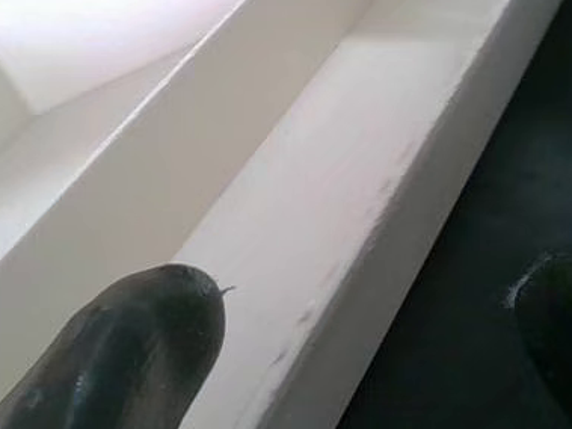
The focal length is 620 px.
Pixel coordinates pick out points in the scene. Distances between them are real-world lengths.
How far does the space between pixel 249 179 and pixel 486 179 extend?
0.068 metres

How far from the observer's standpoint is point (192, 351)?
8.6 cm

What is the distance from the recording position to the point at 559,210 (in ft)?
0.489

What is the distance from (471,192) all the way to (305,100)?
0.067 m

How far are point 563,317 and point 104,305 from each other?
0.198ft

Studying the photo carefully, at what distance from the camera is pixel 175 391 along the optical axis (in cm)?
8.1

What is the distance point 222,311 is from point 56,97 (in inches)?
9.08

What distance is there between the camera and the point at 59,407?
60mm

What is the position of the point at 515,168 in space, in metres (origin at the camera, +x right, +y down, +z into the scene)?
(0.062, -0.012, 0.163)

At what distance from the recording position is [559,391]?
8.4 centimetres

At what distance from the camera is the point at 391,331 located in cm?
13.2

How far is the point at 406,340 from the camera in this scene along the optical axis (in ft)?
0.429

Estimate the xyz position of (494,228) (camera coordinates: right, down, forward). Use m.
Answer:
(0.052, 0.004, 0.150)

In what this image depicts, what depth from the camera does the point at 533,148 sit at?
0.547 feet

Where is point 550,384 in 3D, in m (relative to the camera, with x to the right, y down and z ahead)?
(0.039, 0.025, 0.086)

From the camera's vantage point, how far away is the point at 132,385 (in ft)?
0.216
